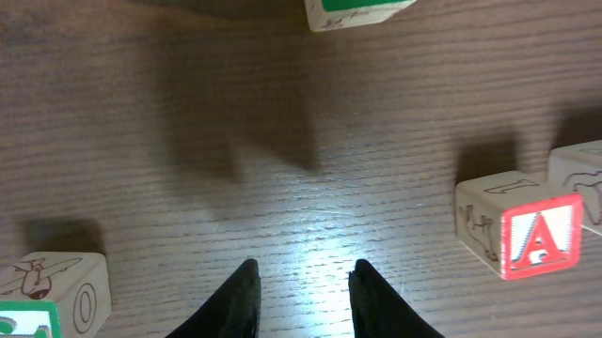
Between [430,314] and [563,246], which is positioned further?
[430,314]

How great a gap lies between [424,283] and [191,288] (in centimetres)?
10.8

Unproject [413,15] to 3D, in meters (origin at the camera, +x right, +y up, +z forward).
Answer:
(0.041, 0.058, 0.114)

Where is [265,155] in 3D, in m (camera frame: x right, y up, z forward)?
(-0.015, 0.006, 0.123)

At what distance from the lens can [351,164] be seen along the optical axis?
127mm

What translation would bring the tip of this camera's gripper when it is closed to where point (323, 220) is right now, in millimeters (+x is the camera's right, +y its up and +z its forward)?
(9, 12, 37)

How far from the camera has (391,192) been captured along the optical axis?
0.132 m

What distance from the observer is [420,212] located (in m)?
0.136

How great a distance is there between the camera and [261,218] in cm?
13.0

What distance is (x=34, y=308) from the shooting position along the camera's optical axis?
0.098 m

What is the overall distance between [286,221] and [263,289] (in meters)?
0.035

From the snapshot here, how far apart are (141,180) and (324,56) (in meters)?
0.086

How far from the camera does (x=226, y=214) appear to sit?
0.419ft

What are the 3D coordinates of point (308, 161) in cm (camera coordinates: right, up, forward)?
(0.2, 0.3, 12.5)

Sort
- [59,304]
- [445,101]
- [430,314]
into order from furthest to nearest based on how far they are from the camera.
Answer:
1. [430,314]
2. [445,101]
3. [59,304]

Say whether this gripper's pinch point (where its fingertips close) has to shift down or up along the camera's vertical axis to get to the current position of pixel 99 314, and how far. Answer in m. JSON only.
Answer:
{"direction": "down", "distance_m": 0.025}

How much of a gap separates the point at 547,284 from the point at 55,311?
21.2 cm

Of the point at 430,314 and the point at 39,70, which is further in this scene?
the point at 430,314

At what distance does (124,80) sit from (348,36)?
8.4 centimetres

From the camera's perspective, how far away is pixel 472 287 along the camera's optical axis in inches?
5.88

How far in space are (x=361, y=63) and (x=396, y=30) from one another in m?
0.018

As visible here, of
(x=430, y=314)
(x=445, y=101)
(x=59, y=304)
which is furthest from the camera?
(x=430, y=314)

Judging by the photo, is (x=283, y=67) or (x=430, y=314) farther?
(x=430, y=314)

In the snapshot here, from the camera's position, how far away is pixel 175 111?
11.5 centimetres

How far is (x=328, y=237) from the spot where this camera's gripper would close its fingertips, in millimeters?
42

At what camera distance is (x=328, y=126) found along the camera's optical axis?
0.400 ft

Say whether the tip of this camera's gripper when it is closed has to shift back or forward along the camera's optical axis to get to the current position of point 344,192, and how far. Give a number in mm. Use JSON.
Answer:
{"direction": "forward", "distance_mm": 35}
